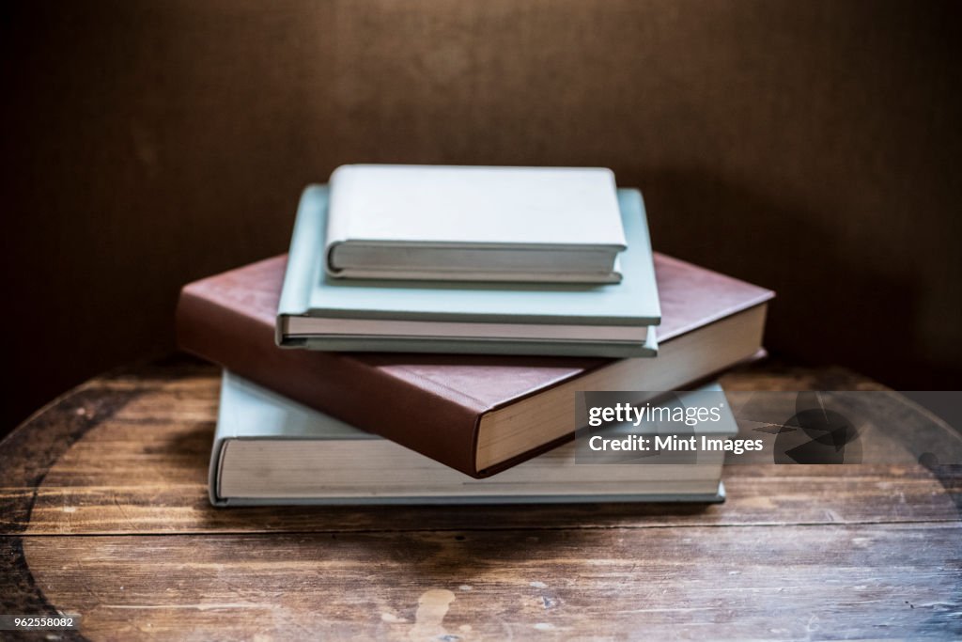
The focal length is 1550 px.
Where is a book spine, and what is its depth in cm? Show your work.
Pixel: (332, 383)
Edges: (176, 314), (473, 444)
Apparent span = √((473 - 176)² + (444 - 314)²) = 324 px
Real span ≈ 14.7 cm
Distance = focal length × real span / apparent span = 1550 × 14.7 / 324 = 70.3 cm
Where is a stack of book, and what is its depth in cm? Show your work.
Pixel: (456, 338)
Edges: (187, 349), (764, 305)
Apparent span = √((764 - 187)² + (349 - 305)²) = 579 px
Real span ≈ 26.5 cm
Distance = focal length × real span / apparent span = 1550 × 26.5 / 579 = 70.9 cm
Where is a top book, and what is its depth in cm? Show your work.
Pixel: (475, 223)
Edges: (328, 219), (619, 226)
Apparent span = √((619 - 328)² + (226 - 219)²) = 291 px
Real span ≈ 13.7 cm
Distance = focal length × real span / apparent span = 1550 × 13.7 / 291 = 73.0 cm
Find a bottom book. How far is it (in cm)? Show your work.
Pixel: (402, 475)
Edges: (213, 447), (721, 490)
Apparent span = √((721 - 213)² + (490 - 447)²) = 510 px
Real span ≈ 23.2 cm
Distance = focal length × real span / apparent span = 1550 × 23.2 / 510 = 70.5 cm
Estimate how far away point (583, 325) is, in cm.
69.6
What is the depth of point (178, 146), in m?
0.905
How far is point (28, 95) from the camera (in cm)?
89.3
